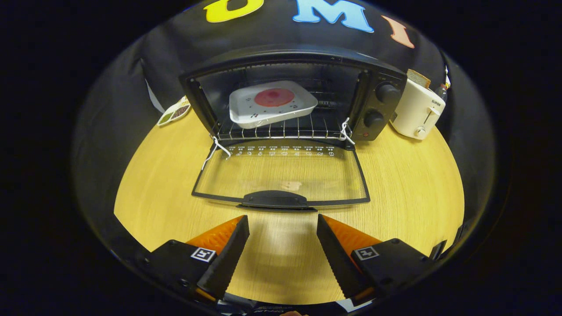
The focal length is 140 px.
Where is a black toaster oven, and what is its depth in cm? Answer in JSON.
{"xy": [377, 105], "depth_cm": 16.6}
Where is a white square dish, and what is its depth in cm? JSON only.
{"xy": [269, 105], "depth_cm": 22.0}
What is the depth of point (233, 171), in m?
0.235
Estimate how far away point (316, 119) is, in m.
0.262
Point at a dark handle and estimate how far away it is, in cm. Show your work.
Location: (274, 199)
Endpoints: (243, 197), (307, 201)
Size in pixels = √((307 − 243)² + (201 − 197)²) = 64 px
Real size ≈ 7.9 cm
Distance from the camera = focal length × real size / size in pixels = 140 × 7.9 / 64 = 17.3 cm
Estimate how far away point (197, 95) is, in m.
0.162
